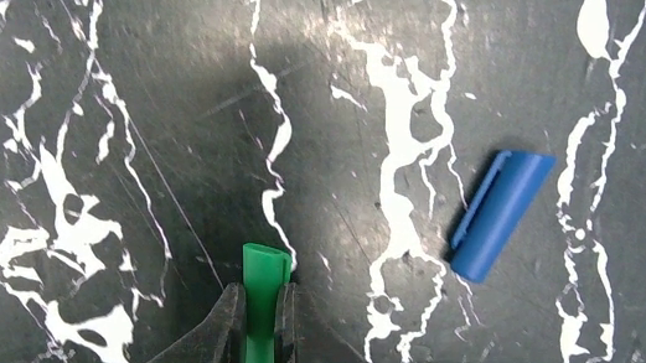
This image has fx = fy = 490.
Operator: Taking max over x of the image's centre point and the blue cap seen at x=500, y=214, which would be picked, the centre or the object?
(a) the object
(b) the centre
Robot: (a) the object
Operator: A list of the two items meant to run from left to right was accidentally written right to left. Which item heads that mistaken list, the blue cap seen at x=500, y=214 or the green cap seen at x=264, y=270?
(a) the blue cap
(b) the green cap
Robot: (a) the blue cap
